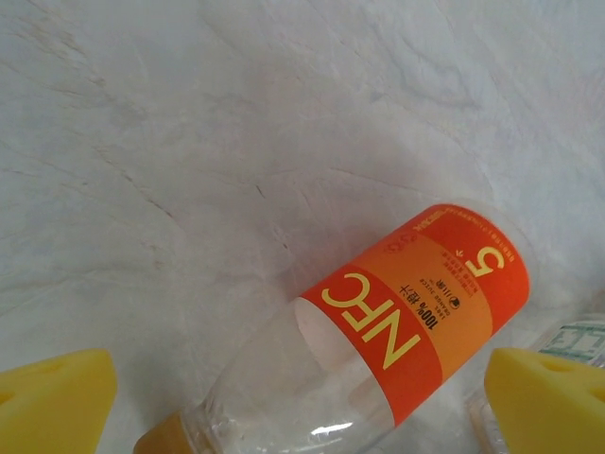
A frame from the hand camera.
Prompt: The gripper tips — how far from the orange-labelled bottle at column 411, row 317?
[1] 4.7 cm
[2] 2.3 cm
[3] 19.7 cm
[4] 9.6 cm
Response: [1]

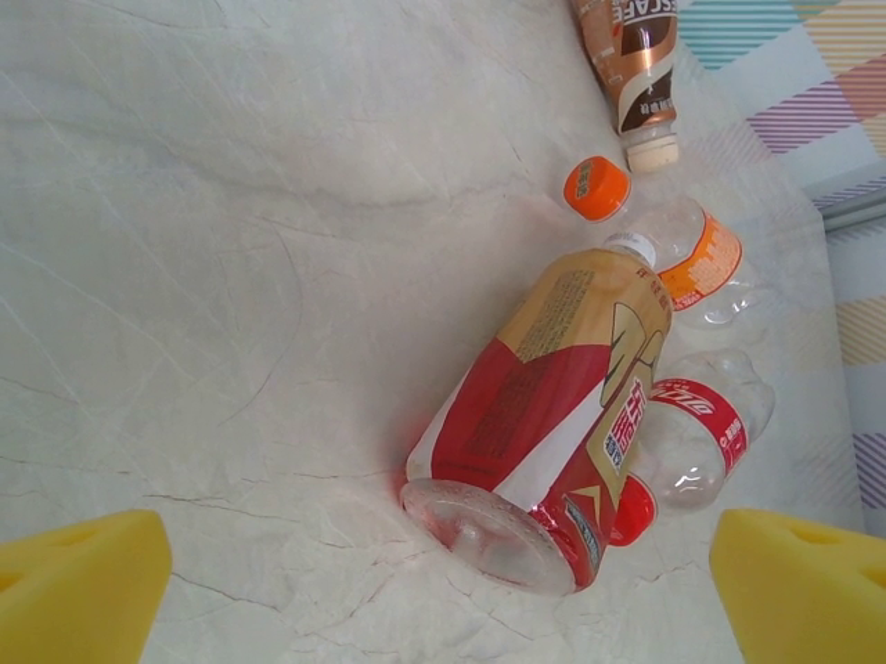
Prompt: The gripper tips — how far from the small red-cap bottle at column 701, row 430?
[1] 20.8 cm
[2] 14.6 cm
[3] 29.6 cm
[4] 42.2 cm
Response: [1]

